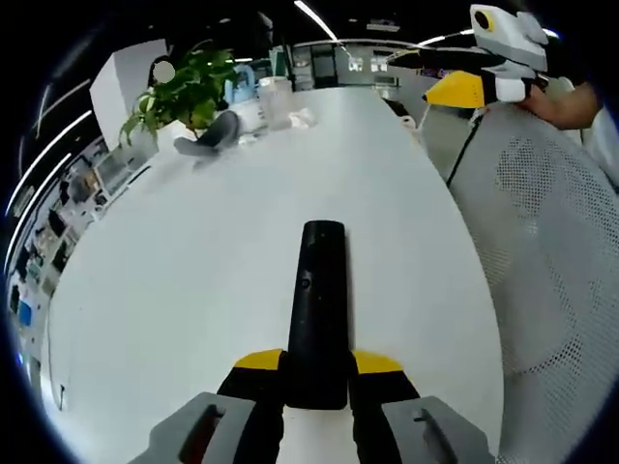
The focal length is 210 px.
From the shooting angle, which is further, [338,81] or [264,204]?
[338,81]

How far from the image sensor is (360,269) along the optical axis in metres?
0.166

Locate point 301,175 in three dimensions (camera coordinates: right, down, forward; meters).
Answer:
(-0.027, -0.103, 0.271)

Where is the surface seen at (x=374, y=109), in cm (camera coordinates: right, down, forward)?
(16.7, -42.9, 50.4)

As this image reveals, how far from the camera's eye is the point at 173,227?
24.4 cm

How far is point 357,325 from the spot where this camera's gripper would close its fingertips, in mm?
32

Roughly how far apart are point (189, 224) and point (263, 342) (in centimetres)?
20.2

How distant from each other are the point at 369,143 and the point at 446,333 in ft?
1.055

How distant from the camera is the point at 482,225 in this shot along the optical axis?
0.175 metres

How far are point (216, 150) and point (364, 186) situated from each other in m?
0.349

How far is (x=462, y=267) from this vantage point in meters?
0.152

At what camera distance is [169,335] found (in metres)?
0.141

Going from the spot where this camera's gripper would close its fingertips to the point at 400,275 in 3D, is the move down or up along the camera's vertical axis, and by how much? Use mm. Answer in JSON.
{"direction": "up", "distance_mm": 29}

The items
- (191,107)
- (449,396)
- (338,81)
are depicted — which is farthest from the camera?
(338,81)

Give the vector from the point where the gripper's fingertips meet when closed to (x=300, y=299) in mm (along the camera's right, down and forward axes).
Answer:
(-10, -19, 2)

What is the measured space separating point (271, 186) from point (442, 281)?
23.4cm

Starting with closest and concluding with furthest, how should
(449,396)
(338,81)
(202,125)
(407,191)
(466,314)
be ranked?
1. (449,396)
2. (466,314)
3. (407,191)
4. (202,125)
5. (338,81)

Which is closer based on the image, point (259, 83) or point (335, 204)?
point (335, 204)

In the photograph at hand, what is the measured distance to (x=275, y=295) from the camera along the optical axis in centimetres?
16.0

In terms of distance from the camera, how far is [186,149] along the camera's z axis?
326 millimetres

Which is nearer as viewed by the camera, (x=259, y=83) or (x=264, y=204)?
(x=264, y=204)

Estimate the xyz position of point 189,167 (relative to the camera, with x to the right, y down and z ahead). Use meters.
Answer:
(-0.318, -0.198, 0.392)

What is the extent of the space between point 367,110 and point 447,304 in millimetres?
585

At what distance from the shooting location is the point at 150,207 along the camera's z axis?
30.9 centimetres

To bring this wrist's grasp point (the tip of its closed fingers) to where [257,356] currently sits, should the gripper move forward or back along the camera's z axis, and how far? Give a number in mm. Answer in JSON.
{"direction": "back", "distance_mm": 32}

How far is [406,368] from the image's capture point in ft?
0.365

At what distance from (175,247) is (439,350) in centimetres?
29.7
